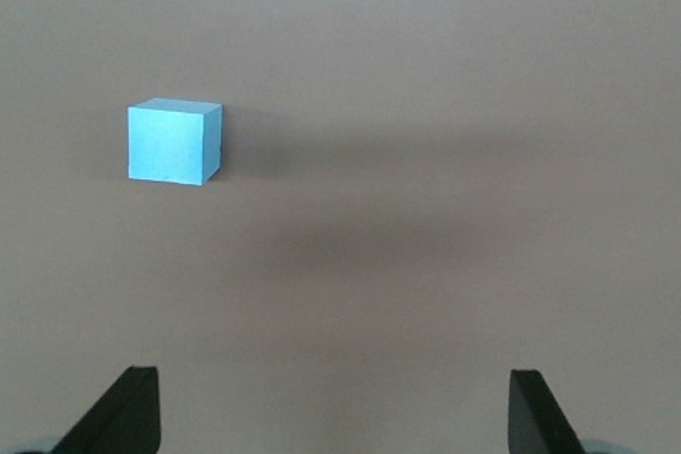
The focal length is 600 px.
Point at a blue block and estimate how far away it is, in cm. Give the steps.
Location: (174, 134)
Edge pixels: (129, 139), (220, 143)
Apparent span = sqrt((220 - 129)^2 + (143 - 139)^2) = 91 px
True span: about 7.3 cm
Distance = focal length * true span / apparent span = 600 * 7.3 / 91 = 48.1 cm
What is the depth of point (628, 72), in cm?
51.9
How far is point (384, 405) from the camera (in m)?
0.60
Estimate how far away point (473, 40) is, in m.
0.51
